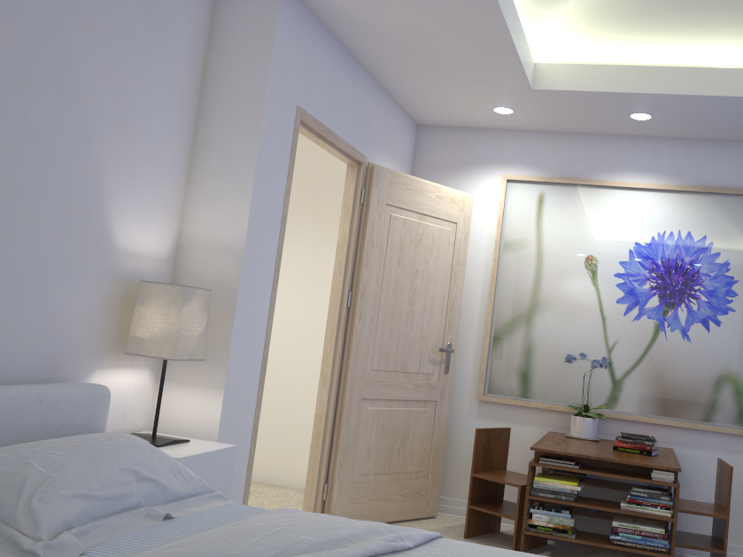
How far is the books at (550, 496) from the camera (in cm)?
401.8
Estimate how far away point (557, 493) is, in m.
4.008
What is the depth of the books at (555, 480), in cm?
403.0
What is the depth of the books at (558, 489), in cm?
402.5
